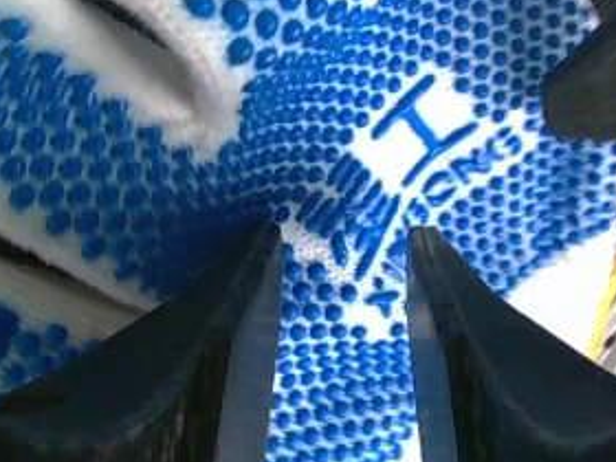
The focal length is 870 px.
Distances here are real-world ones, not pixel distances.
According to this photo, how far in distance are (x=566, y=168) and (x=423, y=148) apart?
1.44 inches

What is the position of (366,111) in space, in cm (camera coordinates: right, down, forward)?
(1.0, -2.1, 15.1)

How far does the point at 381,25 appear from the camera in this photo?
14.3 cm

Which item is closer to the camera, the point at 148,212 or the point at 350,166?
the point at 148,212

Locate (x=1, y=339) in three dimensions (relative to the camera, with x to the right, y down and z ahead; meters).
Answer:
(-0.043, 0.015, 0.127)

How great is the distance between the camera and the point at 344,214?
6.18 inches

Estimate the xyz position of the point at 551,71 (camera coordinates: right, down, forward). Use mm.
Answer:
(44, -29, 153)

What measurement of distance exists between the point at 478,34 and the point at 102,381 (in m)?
0.10

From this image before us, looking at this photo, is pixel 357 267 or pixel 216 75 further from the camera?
pixel 357 267

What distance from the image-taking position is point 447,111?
0.16 metres

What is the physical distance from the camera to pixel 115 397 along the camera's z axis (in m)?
0.08

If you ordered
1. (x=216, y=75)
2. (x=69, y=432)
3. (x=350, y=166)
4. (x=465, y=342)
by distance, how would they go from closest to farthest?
(x=69, y=432) → (x=465, y=342) → (x=216, y=75) → (x=350, y=166)

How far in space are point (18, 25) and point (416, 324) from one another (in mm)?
68

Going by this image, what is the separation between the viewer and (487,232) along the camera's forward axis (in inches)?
6.98

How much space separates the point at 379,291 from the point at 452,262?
45 mm

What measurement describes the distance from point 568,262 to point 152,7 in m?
0.11

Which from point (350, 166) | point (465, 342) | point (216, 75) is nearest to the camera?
point (465, 342)

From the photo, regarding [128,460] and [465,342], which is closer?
[128,460]

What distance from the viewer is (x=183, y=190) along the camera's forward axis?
0.445 feet

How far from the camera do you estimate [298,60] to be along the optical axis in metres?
0.14

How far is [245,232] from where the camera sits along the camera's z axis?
13.9 centimetres

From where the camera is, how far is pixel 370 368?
16.9 cm

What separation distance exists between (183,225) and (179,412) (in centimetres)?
6.6
